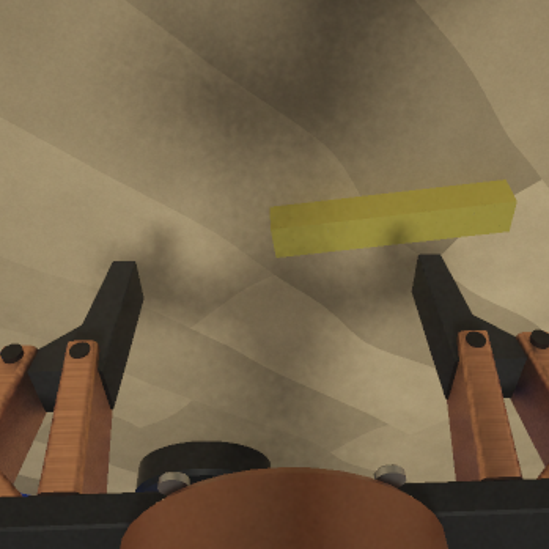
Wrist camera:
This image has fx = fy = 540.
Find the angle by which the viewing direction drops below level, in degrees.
40 degrees
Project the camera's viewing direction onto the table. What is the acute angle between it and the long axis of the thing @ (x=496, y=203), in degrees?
84 degrees
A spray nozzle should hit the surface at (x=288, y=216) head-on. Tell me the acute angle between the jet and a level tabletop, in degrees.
0 degrees
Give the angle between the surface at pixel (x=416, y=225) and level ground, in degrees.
0 degrees
